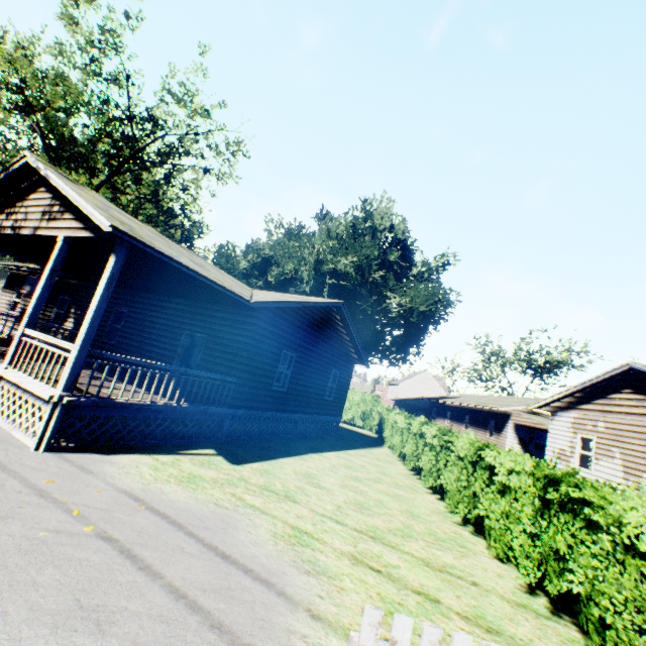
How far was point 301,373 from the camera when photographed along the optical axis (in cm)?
1442

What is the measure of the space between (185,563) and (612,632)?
5474 mm

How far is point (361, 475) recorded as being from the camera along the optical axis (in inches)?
436

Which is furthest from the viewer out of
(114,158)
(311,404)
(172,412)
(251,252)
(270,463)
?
(251,252)

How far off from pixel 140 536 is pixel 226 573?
1.33 meters

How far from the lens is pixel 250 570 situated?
14.2ft

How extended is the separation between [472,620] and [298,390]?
10.4m

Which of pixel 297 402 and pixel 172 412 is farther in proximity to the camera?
pixel 297 402

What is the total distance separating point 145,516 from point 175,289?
319 inches

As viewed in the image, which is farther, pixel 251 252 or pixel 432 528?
pixel 251 252

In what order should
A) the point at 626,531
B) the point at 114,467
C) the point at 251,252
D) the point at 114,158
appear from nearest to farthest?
the point at 626,531 < the point at 114,467 < the point at 114,158 < the point at 251,252

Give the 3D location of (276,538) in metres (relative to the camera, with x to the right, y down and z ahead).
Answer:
(-0.78, 3.57, 5.34)

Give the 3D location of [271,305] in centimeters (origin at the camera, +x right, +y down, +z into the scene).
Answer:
(-176, -60, 1091)

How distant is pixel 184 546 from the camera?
4.46m

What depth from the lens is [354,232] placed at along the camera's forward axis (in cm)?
4453

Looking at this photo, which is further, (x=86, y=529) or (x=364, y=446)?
(x=364, y=446)

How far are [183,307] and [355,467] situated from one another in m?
9.16

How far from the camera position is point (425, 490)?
11531 mm

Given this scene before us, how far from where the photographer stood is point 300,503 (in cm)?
716

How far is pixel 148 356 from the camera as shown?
1296 centimetres

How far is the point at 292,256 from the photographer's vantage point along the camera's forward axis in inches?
1610

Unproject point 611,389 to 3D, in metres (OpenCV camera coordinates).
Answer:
(12.78, 2.93, 14.33)

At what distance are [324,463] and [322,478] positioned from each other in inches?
76.6
